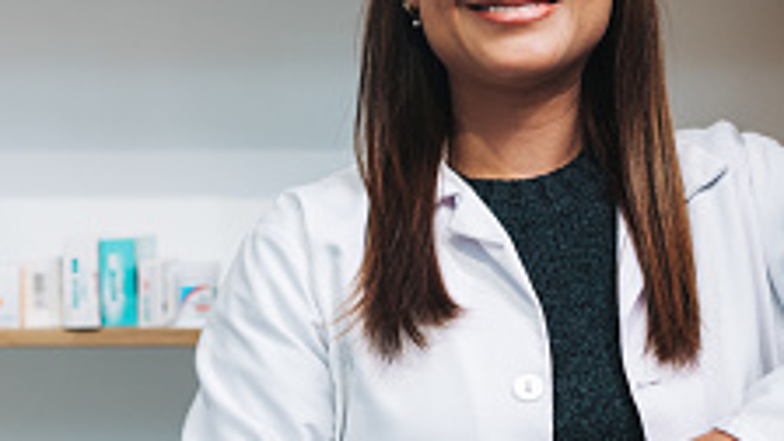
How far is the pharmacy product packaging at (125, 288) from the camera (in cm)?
236.9
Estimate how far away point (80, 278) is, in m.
2.37
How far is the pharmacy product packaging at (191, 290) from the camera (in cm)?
239.1
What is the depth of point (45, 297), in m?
2.40
